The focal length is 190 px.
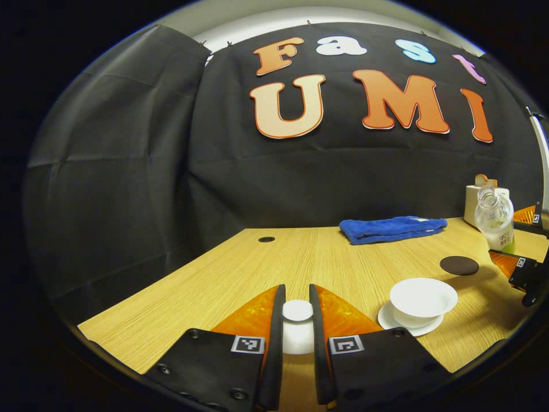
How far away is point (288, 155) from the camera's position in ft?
2.132

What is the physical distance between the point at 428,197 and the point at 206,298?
75.6 cm

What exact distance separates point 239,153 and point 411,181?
0.672 metres

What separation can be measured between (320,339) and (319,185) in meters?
0.613

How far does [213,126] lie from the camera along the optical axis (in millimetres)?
714

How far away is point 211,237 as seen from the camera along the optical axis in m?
0.826

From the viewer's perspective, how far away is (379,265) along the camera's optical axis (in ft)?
1.052

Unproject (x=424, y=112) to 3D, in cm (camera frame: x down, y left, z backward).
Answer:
(-39.6, -52.4, -40.8)

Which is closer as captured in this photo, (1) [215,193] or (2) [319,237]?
(2) [319,237]

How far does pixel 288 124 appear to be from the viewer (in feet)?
2.050

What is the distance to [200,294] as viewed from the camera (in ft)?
0.904

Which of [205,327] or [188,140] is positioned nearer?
[205,327]

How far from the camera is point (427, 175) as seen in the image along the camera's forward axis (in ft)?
1.582

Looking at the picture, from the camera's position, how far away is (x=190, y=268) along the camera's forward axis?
39.1 centimetres

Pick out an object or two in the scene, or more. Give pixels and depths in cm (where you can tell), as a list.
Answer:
- dark round coaster (459, 265)
- white teacup lid (297, 312): 9.9 cm
- folded blue towel (392, 229): 44.9 cm
- uncapped water bottle (494, 221)
- beige box (474, 200)
- wooden table (248, 268): 39.0 cm

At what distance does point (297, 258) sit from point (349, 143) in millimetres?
468

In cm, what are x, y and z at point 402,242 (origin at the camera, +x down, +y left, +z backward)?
(11.6, -35.4, -41.1)

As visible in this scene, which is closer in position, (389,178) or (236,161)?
(389,178)
